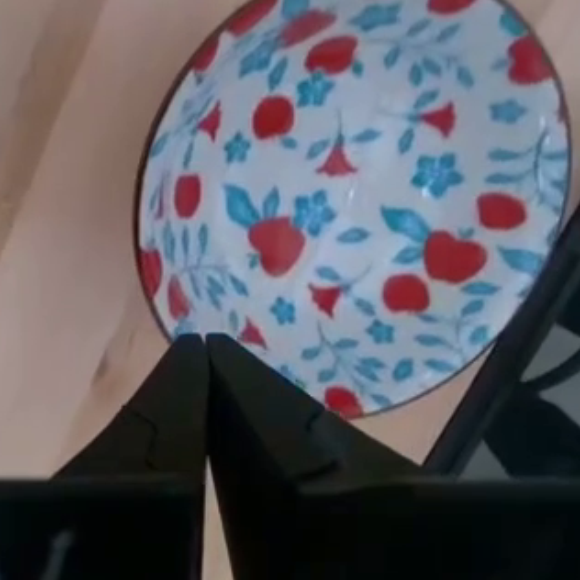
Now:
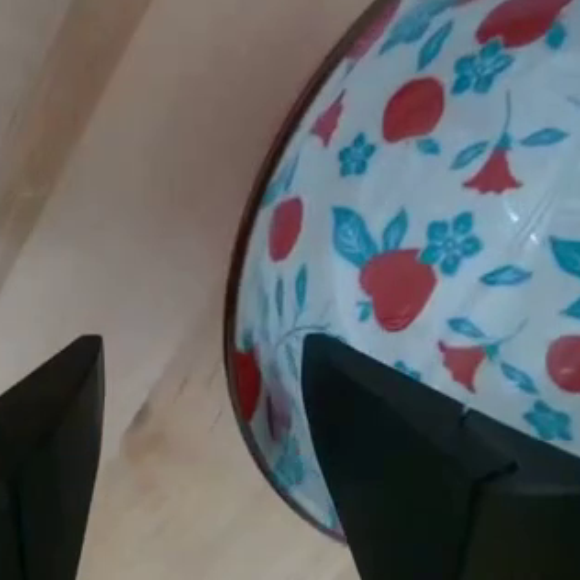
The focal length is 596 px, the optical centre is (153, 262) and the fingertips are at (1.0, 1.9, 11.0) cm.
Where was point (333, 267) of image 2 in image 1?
[227, 228]
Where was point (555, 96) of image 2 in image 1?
[367, 107]
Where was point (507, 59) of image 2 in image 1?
[330, 83]
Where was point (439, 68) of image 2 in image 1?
[286, 89]
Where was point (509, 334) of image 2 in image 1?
[358, 277]
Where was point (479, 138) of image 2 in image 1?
[323, 137]
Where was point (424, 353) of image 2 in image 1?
[299, 292]
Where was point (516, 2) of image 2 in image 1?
[324, 46]
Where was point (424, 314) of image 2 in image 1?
[298, 265]
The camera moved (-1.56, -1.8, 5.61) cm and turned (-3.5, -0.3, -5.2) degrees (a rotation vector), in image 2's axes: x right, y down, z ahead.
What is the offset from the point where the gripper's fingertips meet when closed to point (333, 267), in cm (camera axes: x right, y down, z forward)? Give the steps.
Match in image 1: (227, 228)
Lens distortion: small
Without the rotation = (227, 228) rotated by (3.5, 0.3, 5.2) degrees = (235, 198)
Shift in x = 235 − 333 = -98 px
Pixels from centre = 235 − 153 = 82 px
Depth = (focal length × move right − pixels from centre × move ahead) / shift = (596 × (-1.56) − 82 × 5.61) / (-98) = (-929.76 − 460.02) / (-98) = -1389.78 / (-98) = 14.2 cm
Right of the camera = (x − centre x) × depth / focal length = (333 − 153) × 14.2 / 596 = 4.3 cm
Down from the camera = (y − centre y) × depth / focal length = (267 − 262) × 14.2 / 596 = 0.1 cm
Offset = (right, down, depth) − fingertips = (4.3, 0.1, 14.2) − (1.0, 1.9, 11.0) = (3.3, -1.8, 3.2) cm
Between the fingers? no
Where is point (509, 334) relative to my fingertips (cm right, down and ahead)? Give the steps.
Match in image 1: (358, 277)
Lens distortion: small
Without the rotation = (358, 277) rotated by (3.5, 0.3, 5.2) degrees = (361, 259)
Shift in x = 361 − 509 = -148 px
Pixels from centre = 361 − 153 = 208 px
Depth = (focal length × move right − pixels from centre × move ahead) / shift = (596 × (-1.56) − 208 × 5.61) / (-148) = (-929.76 − 1166.88) / (-148) = -2096.64 / (-148) = 14.2 cm
Right of the camera = (x − centre x) × depth / focal length = (509 − 153) × 14.2 / 596 = 8.5 cm
Down from the camera = (y − centre y) × depth / focal length = (334 − 262) × 14.2 / 596 = 1.7 cm
Offset = (right, down, depth) − fingertips = (8.5, 1.7, 14.2) − (1.0, 1.9, 11.0) = (7.5, -0.2, 3.2) cm
Between the fingers? no
